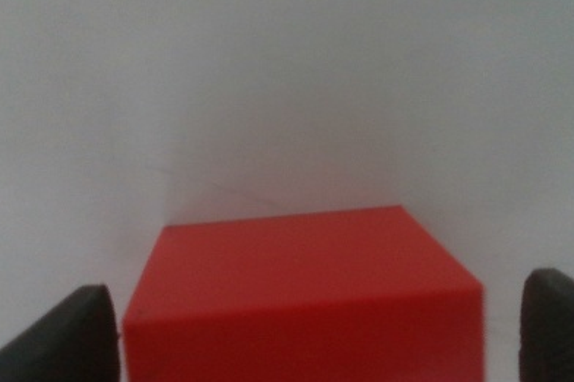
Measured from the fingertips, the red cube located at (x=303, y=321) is 2.3 centimetres away.
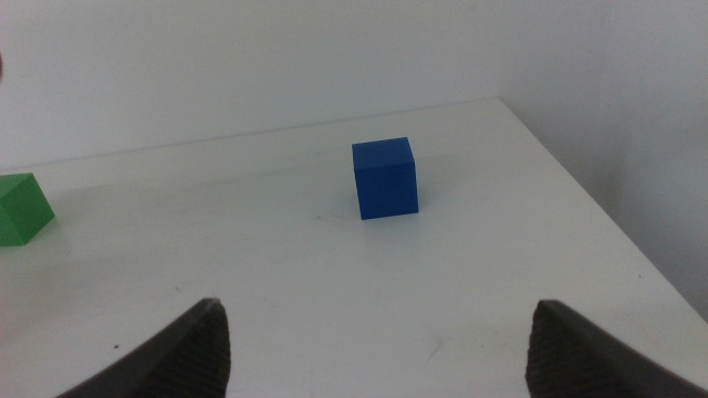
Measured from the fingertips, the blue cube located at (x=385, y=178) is 30.0 centimetres away.
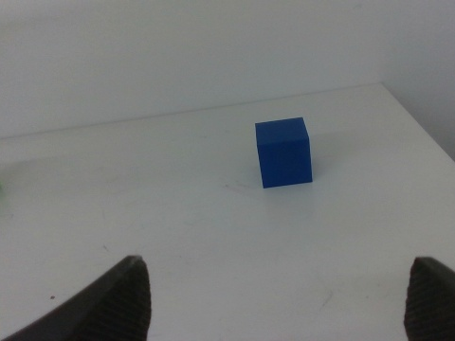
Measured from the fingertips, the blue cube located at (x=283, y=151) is 29.8 centimetres away.
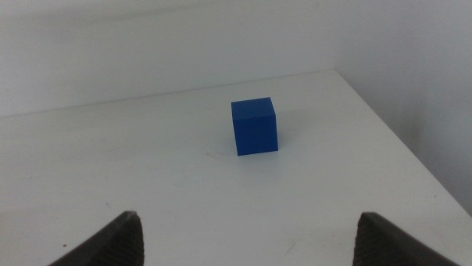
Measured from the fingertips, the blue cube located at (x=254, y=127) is 30.0 centimetres away.
